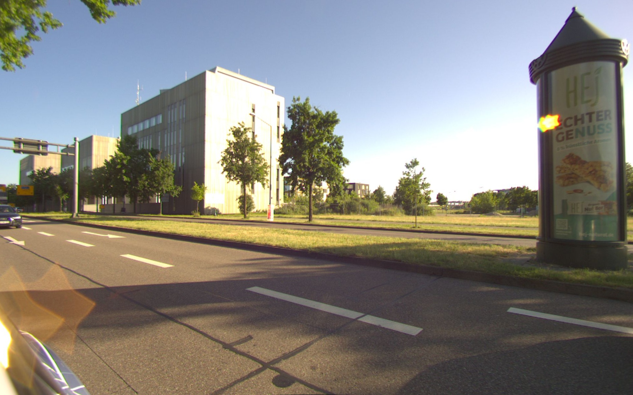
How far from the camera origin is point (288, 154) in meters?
28.1

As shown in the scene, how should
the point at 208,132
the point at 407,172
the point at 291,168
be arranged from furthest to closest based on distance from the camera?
1. the point at 208,132
2. the point at 291,168
3. the point at 407,172

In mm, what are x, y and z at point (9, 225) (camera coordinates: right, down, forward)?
(-18558, 1728, 20175)

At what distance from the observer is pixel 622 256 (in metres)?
2.85

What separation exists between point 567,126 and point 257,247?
822cm

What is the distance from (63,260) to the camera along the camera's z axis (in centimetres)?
894

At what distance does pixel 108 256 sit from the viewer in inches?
377

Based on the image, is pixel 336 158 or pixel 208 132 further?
pixel 208 132

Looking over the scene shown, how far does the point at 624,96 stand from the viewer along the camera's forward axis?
6343 mm

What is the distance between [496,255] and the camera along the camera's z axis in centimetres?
764

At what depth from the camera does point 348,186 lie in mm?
29101

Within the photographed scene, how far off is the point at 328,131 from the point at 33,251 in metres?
22.5

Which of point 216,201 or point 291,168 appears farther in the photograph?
point 216,201

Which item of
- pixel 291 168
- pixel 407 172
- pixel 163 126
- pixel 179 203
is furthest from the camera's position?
pixel 163 126

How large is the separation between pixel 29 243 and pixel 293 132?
20.0 metres

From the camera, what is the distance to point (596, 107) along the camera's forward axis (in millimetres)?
6313

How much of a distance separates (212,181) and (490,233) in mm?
45390

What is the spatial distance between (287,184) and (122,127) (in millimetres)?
65092

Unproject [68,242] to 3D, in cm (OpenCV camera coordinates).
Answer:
(-973, 181, 1315)

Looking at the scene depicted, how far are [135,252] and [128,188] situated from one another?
1912 inches

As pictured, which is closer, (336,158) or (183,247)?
(183,247)

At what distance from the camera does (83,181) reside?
74917 mm

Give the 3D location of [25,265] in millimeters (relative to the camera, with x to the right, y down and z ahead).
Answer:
(-7167, 1693, 8234)
